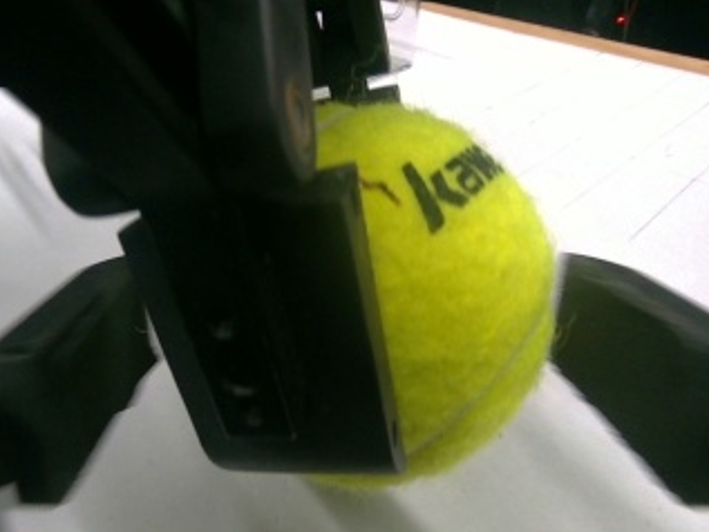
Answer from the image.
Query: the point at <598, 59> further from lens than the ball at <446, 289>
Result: yep
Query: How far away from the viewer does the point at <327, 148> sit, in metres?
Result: 0.071 metres
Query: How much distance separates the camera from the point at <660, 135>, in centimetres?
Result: 29.3 centimetres
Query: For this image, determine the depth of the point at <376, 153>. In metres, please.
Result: 0.073 metres
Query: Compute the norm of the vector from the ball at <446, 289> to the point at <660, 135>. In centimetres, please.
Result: 28.4 centimetres
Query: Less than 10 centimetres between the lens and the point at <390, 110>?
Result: yep
